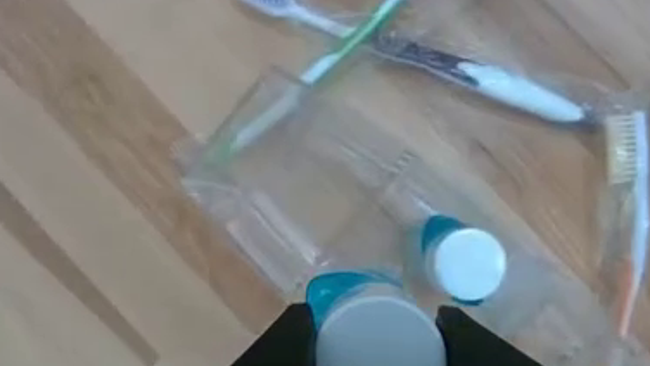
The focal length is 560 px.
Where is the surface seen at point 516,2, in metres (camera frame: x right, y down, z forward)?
(0.089, -0.083, 0.269)

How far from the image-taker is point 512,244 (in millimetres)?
263

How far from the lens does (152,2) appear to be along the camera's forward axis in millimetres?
286

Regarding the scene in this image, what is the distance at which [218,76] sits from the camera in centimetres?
28.1

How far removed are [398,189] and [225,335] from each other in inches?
4.39

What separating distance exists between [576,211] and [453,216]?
0.056 meters

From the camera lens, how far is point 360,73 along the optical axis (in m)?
0.274

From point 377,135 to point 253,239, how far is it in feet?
0.257

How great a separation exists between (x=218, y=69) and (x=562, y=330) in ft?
0.677

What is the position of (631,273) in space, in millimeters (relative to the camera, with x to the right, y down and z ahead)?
(141, 42, 256)

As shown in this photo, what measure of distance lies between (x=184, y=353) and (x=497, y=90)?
19.6 cm

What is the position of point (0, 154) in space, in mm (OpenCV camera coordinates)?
(-167, -14, 289)

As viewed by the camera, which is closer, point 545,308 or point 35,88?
point 545,308

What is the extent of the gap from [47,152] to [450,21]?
0.210 meters

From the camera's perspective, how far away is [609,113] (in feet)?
0.860

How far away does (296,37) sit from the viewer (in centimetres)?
27.8

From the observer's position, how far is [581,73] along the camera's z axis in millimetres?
264

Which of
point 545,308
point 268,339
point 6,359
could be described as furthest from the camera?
point 6,359

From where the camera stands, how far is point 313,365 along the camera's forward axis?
8.5 cm

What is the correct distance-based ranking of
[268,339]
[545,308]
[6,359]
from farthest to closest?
[6,359] > [545,308] > [268,339]

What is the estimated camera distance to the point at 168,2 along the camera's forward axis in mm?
286
